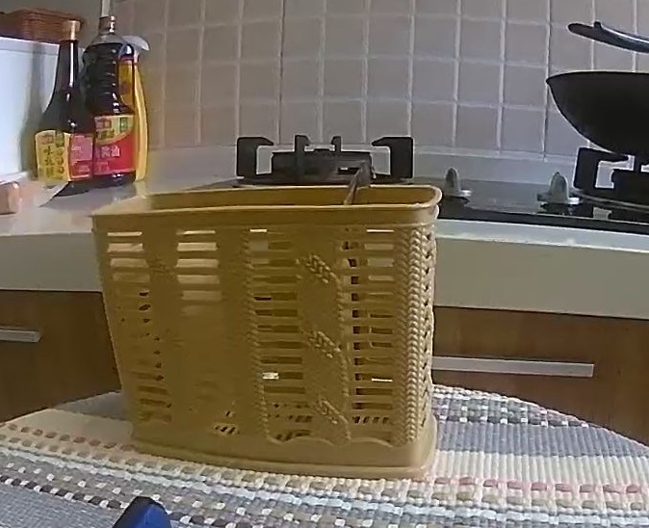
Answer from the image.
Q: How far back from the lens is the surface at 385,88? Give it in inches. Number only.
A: 38.2
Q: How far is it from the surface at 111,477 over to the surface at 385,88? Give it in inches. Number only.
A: 31.9
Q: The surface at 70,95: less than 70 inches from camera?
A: yep
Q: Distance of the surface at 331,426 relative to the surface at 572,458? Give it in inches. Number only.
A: 5.5
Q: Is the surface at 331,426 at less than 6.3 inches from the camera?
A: nope
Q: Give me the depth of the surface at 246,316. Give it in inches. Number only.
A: 11.6
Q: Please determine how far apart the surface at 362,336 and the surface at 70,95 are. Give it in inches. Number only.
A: 29.8
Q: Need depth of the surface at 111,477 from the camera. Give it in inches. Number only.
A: 12.3
